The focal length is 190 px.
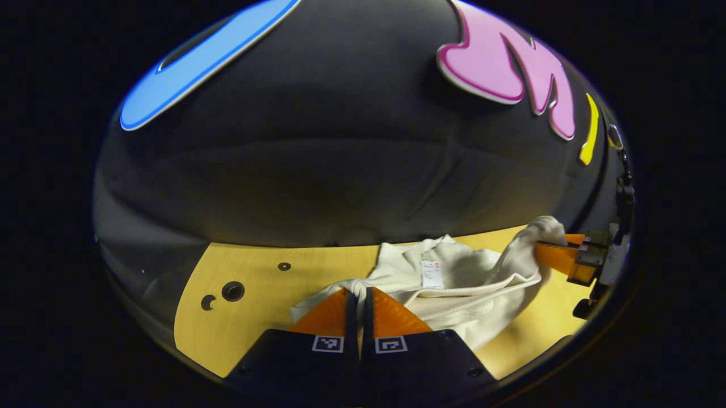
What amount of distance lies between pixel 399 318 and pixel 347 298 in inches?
1.63

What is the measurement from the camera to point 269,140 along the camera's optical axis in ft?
0.445

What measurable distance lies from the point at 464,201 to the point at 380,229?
145 millimetres

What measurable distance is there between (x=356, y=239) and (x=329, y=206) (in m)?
0.120

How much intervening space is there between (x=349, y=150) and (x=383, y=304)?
145mm

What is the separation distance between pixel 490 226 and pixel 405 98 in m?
0.390

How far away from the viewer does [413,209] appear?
251 millimetres

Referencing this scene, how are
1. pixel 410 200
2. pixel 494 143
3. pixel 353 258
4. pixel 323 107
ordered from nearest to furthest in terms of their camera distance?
1. pixel 323 107
2. pixel 494 143
3. pixel 410 200
4. pixel 353 258

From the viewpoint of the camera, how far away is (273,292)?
0.247 metres

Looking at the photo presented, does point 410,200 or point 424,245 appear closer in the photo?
point 410,200

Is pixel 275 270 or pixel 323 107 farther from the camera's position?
pixel 275 270

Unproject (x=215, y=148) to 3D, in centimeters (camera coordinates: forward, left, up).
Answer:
(12.5, 14.5, 6.7)

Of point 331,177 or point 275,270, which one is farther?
point 275,270

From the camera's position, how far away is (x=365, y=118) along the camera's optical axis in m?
0.132

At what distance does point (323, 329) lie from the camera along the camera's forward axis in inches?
2.85

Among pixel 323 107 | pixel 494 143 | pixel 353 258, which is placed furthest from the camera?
pixel 353 258

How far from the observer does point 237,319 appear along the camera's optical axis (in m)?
0.181

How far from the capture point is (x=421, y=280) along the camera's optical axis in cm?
28.3

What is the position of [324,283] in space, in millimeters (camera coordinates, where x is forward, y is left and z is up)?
(278, 66, -145)

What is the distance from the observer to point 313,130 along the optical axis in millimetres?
135

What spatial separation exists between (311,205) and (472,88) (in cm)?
23.1

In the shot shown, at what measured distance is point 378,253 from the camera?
0.348 metres

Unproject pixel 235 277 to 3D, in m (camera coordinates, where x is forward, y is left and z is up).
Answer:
(0.255, 0.238, -0.148)
